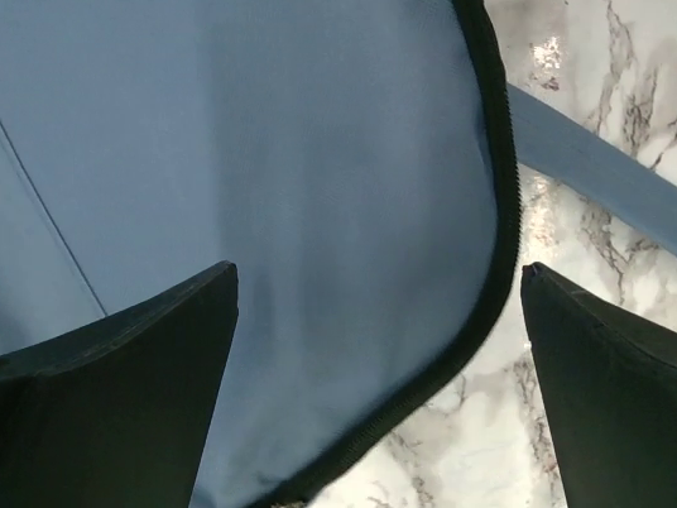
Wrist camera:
What left-right shift would put the TCP in line with the zipper near 340,458?
=> Left by 1.7 centimetres.
